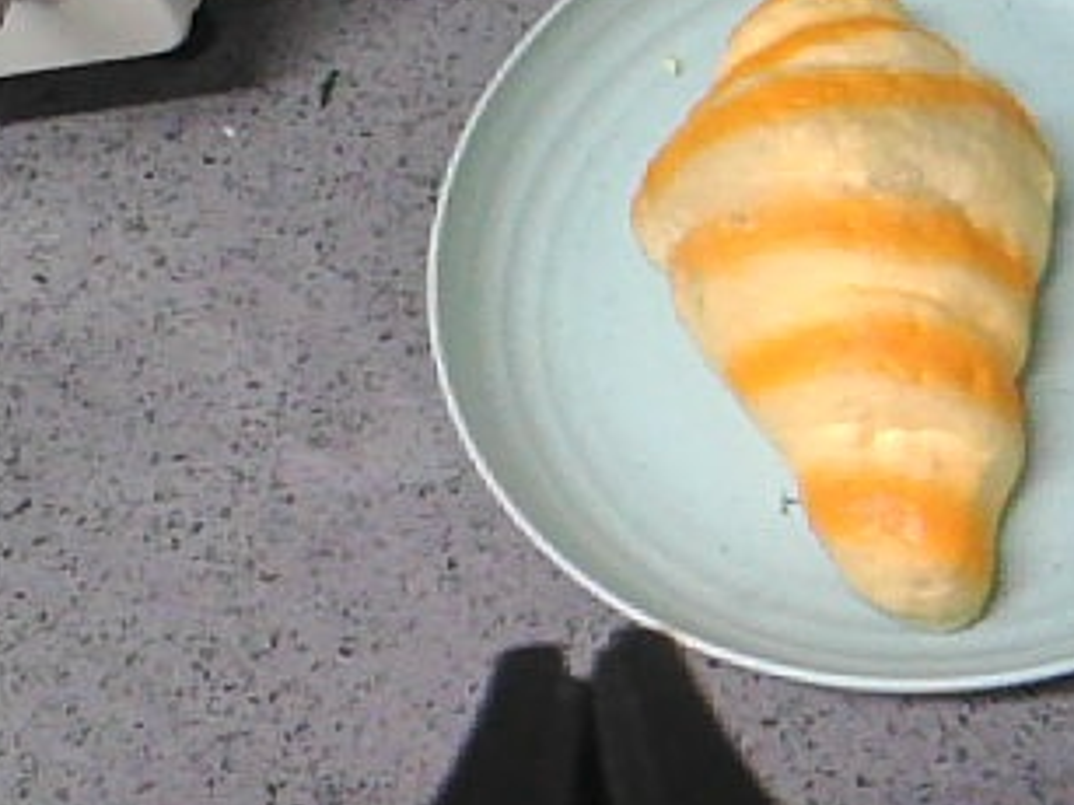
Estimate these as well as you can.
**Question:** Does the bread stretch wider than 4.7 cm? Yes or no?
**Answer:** yes

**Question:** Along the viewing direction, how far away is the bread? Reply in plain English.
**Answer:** The camera is 32.3 cm from the bread.

